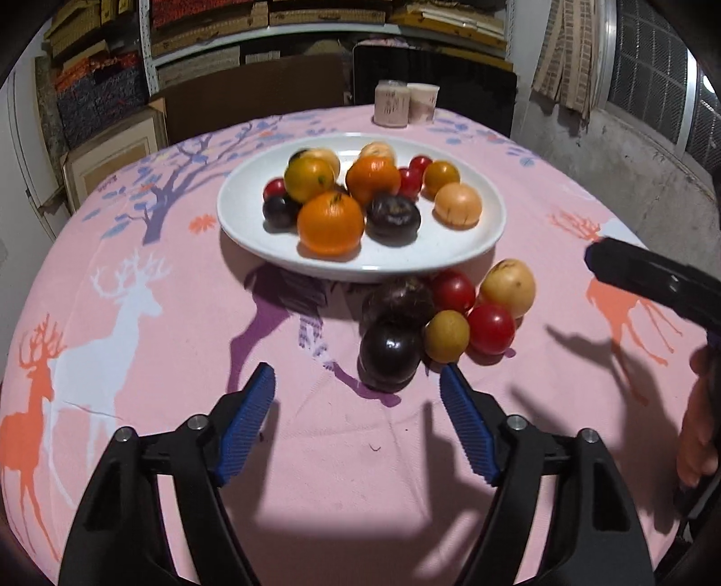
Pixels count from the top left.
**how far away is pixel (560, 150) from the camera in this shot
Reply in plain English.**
Measured from the camera, pixel (560, 150) is 42.2 inches away.

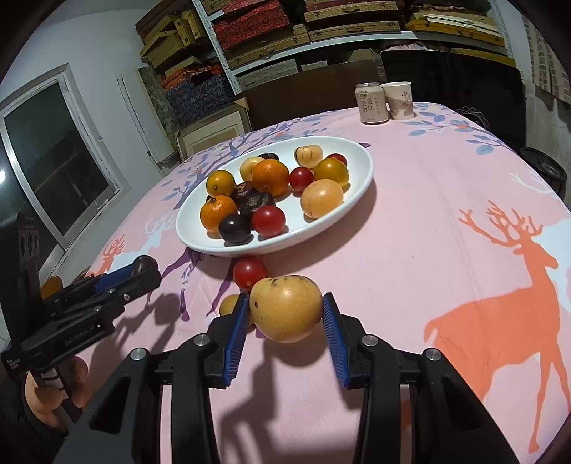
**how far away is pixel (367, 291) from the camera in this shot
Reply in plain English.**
Measured from the camera, pixel (367, 291) is 5.9 inches away.

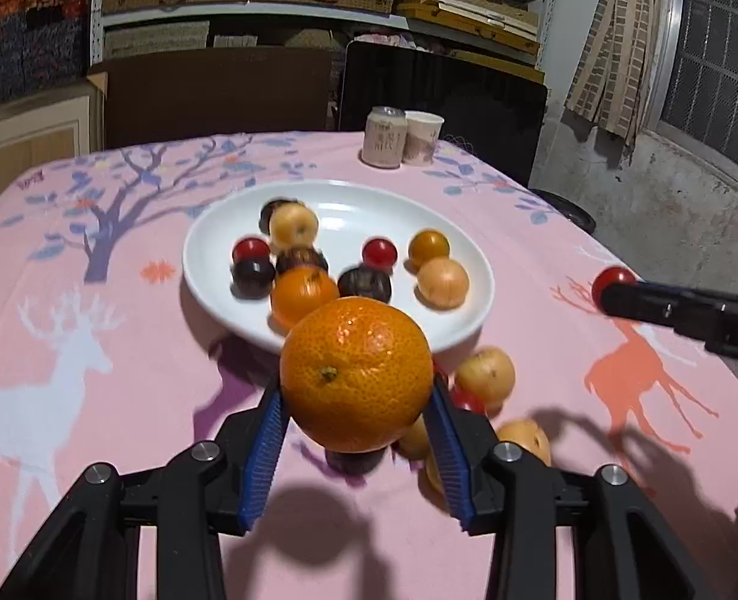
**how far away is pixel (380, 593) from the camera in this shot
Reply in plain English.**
Measured from the camera, pixel (380, 593) is 5.4 inches away.

